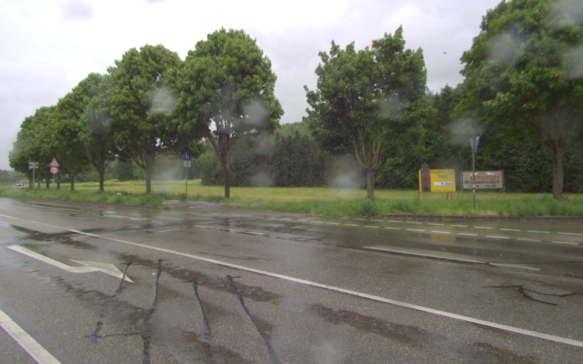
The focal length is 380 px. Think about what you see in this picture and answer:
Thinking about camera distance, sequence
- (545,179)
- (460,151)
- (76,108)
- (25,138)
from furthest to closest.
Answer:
(25,138)
(460,151)
(545,179)
(76,108)

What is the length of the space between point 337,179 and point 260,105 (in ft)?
109

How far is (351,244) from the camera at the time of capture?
70.6 ft

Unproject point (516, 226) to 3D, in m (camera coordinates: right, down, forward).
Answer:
(8.32, 1.61, 14.82)

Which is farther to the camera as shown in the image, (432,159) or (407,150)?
(432,159)

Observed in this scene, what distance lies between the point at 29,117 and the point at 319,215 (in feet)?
197

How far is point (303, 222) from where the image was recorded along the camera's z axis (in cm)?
1706

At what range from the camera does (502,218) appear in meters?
14.7

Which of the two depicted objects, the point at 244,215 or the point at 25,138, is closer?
the point at 244,215

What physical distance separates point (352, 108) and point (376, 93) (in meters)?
2.49

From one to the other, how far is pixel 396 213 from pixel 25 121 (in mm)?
62511

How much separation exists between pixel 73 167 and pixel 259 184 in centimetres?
2897

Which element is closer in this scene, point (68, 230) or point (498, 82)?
point (68, 230)

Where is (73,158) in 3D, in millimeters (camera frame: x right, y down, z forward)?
(-24661, -2533, 40717)

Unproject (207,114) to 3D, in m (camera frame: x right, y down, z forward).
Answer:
(-4.89, -3.79, 21.50)

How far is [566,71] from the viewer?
16823mm

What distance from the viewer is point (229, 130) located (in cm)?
2424

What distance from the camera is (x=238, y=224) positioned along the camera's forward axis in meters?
12.7

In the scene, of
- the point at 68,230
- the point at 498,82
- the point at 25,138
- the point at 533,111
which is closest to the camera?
the point at 68,230

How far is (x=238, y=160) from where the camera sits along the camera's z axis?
6895 cm

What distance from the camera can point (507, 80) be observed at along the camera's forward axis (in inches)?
761

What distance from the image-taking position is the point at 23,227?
11.5m

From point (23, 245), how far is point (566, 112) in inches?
906
